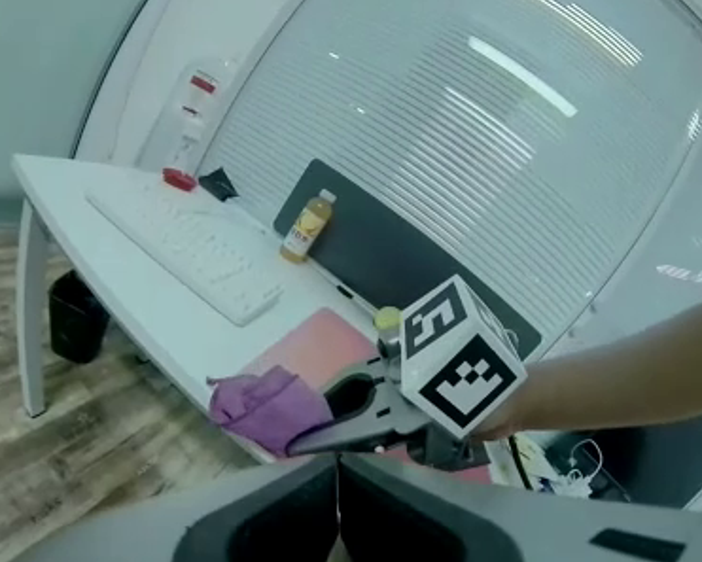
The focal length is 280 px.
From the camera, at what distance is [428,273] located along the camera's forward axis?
0.735 m

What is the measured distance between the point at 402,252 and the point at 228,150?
2.110ft

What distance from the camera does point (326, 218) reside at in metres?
0.705

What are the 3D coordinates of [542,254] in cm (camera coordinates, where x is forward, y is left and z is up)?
(69.1, -50.7, 8.0)

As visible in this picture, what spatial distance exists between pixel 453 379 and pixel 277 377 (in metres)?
0.144

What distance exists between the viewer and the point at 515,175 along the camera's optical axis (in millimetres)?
689

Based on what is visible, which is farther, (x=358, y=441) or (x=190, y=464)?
(x=190, y=464)

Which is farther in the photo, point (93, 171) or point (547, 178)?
point (547, 178)

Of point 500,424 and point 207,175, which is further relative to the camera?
point 207,175

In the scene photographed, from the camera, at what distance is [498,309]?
0.705 m

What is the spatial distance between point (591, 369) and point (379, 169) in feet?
2.302

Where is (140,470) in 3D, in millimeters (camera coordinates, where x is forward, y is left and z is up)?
(633, 645, -566)

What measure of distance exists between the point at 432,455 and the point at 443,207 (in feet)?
2.199

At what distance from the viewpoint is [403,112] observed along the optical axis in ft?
2.410

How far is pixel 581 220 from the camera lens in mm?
657

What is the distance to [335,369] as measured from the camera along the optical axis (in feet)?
1.379

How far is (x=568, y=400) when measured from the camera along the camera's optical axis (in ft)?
0.582

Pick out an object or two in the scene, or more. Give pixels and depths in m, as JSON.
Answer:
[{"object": "cloth", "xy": [267, 398], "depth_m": 0.213}]
